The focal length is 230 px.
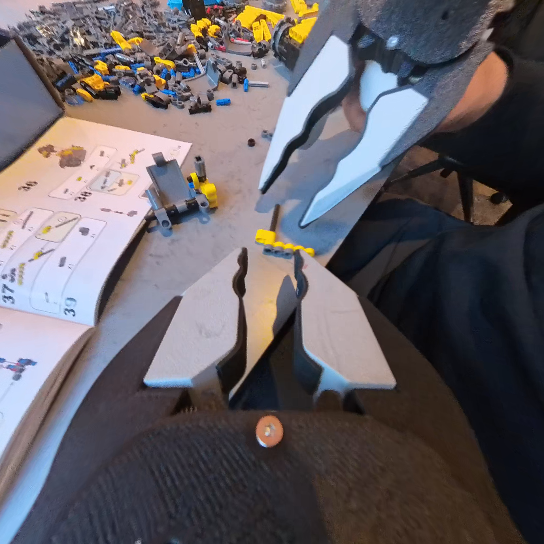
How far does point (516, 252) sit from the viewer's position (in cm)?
16.2

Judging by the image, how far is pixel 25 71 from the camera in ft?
0.61

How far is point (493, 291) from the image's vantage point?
0.16 metres

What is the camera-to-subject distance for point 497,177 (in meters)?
0.25

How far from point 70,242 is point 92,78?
0.21 m

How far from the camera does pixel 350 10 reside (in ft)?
0.45

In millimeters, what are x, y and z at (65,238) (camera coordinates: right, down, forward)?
(-141, -23, 155)

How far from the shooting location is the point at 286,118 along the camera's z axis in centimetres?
16.0

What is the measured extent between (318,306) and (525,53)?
109.9cm

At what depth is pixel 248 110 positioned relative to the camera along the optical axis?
0.838 feet

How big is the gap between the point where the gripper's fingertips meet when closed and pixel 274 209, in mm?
59

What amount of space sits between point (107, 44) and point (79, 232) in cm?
26.3

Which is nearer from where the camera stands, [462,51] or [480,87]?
[462,51]

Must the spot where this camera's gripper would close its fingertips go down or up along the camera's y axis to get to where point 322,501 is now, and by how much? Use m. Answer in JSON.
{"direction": "down", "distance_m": 0.056}

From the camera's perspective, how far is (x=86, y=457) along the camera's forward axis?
4.9cm

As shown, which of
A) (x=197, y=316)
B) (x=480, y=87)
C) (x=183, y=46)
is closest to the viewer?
(x=197, y=316)

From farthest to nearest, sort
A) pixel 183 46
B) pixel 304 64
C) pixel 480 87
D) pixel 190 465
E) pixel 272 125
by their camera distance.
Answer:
1. pixel 183 46
2. pixel 272 125
3. pixel 480 87
4. pixel 304 64
5. pixel 190 465

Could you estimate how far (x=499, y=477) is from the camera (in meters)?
0.12

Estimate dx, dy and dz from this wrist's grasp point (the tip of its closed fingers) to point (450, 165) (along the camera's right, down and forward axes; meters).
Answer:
(0.233, -0.125, 0.147)

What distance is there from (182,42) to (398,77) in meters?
0.30

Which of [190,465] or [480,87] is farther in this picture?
[480,87]

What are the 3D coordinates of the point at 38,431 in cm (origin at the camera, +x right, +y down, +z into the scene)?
(-12.4, 8.5, 12.2)

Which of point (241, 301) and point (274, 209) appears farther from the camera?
point (274, 209)

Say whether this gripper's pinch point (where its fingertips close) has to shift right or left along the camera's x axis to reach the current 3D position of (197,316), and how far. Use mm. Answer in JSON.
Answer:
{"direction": "left", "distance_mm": 27}

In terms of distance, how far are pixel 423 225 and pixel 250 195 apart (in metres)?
0.25

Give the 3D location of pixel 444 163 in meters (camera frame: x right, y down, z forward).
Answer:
(0.244, -0.153, 0.323)

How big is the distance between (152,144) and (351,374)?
255mm
